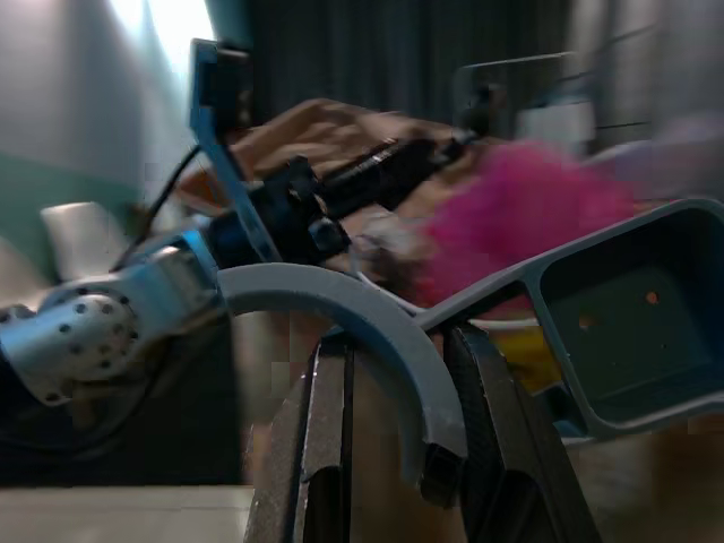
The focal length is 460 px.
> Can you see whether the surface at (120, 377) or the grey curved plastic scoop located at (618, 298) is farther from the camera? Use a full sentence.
Of the surface at (120, 377) and the grey curved plastic scoop located at (618, 298), the more distant from the viewpoint is the surface at (120, 377).
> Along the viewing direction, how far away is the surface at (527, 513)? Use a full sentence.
From the lens, the surface at (527, 513) is about 6.4 centimetres away.
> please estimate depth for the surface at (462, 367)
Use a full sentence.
From the viewpoint of this photo, the surface at (462, 367) is 8.8 centimetres away.
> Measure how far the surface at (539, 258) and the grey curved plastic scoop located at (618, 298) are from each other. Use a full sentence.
distance from the surface at (539, 258) to the grey curved plastic scoop located at (618, 298) is roughly 2.5 centimetres
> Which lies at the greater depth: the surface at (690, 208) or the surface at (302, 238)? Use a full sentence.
In this photo, of the surface at (690, 208) and the surface at (302, 238), the more distant one is the surface at (302, 238).
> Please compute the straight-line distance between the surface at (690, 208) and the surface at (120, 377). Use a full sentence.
The Euclidean distance from the surface at (690, 208) to the surface at (120, 377) measures 29.0 centimetres.
